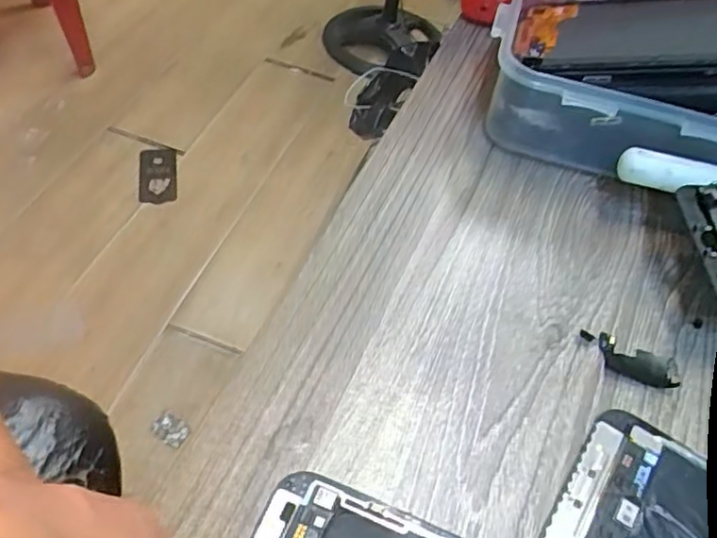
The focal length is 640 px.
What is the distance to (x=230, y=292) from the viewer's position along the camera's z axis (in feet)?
3.647

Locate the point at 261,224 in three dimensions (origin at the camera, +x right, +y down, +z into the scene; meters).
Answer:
(-0.184, -0.085, 1.215)

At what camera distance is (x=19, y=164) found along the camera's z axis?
4.124ft

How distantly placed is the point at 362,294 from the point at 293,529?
3.76 inches

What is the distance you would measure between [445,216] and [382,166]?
3.9 cm

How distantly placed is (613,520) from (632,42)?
198 millimetres

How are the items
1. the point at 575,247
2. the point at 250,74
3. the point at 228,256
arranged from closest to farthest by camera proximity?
1. the point at 575,247
2. the point at 228,256
3. the point at 250,74

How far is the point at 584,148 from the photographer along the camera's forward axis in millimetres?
305

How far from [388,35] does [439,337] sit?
1386 millimetres

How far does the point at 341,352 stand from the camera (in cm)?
24.0

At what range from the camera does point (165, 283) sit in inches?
46.80

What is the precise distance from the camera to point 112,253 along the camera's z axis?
118.7 cm

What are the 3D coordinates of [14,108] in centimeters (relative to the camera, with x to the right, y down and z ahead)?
(-73.1, -34.2, 135.4)

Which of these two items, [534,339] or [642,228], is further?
[642,228]

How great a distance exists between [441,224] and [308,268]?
2.57 inches

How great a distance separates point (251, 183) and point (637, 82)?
106.9 centimetres

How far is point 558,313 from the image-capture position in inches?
10.31

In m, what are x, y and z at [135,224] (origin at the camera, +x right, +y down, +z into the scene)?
(-0.424, -0.085, 1.210)

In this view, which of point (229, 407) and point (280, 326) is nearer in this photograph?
point (229, 407)

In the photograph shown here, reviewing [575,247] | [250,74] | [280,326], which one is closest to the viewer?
[280,326]

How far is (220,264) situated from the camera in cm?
113.4

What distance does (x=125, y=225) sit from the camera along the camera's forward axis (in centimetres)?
120.7
